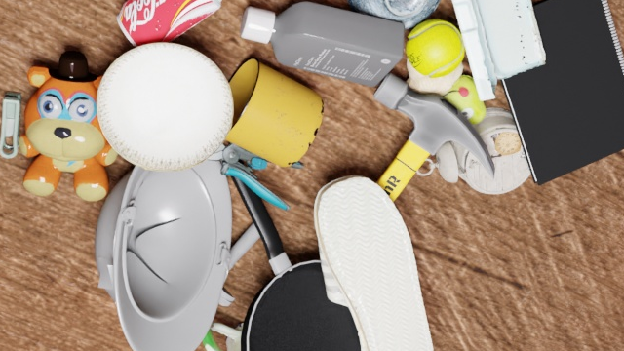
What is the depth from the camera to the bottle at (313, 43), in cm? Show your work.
Edge pixels: (242, 20), (401, 59)
Physical span parallel to the image plane ≈ 18.2 cm
Span in the image = √((401 - 242)² + (59 - 20)²) = 164 px
Focal length ≈ 890 px
Depth = focal length · physical span / span in the image = 890 · 18.2 / 164 = 98.8 cm
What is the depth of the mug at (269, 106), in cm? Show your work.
Edge pixels: (229, 80), (320, 125)
Physical span parallel to the image plane ≈ 11.7 cm
Span in the image = √((320 - 229)² + (125 - 80)²) = 102 px
Depth = focal length · physical span / span in the image = 890 · 11.7 / 102 = 102.1 cm
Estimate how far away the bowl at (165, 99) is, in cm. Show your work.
Edge pixels: (97, 106), (233, 106)
Physical span parallel to the image plane ≈ 15.0 cm
Span in the image = 233 - 97 = 136 px
Depth = focal length · physical span / span in the image = 890 · 15.0 / 136 = 98.2 cm
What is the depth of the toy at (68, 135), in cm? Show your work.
Edge pixels: (66, 50), (51, 194)
Physical span parallel to the image plane ≈ 16.3 cm
Span in the image = √((66 - 51)² + (194 - 50)²) = 145 px
Depth = focal length · physical span / span in the image = 890 · 16.3 / 145 = 100.0 cm
